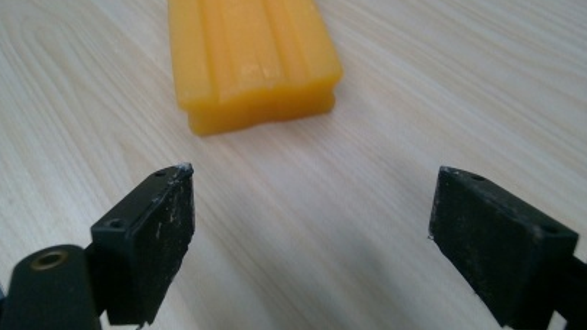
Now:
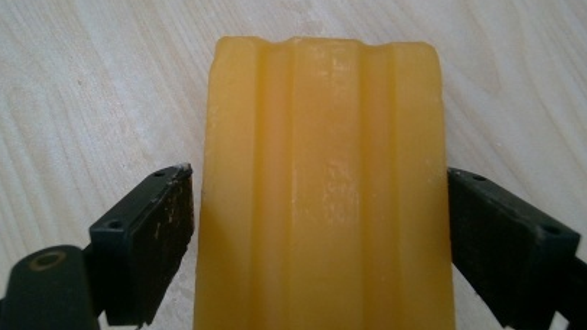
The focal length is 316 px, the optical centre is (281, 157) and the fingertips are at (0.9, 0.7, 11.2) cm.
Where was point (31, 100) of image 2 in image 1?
[52, 35]
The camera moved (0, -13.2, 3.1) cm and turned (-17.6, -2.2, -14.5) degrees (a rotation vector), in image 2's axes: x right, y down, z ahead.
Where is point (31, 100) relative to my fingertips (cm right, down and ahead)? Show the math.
In image 1: (52, 35)
Lens distortion: small
Corrected for the turn = (52, 35) rotated by (17.6, 2.2, 14.5) degrees = (79, -158)
Disparity in y = -158 − 100 = -258 px
Pixels from centre = -158 − 157 = -315 px
Depth = (focal length × move down − pixels from centre × move ahead) / disparity = (316 × (-13.2) − (-315) × 3.1) / (-258) = (-4171.2 − (-976.5)) / (-258) = -3194.7 / (-258) = 12.4 cm
Right of the camera ≈ -10.0 cm
Down from the camera ≈ -2.3 cm
Offset = (right, down, depth) − fingertips = (-10.0, -2.3, 12.4) − (0.9, 0.7, 11.2) = (-10.9, -3.0, 1.2) cm
Would the fingertips close on that exact spot? no
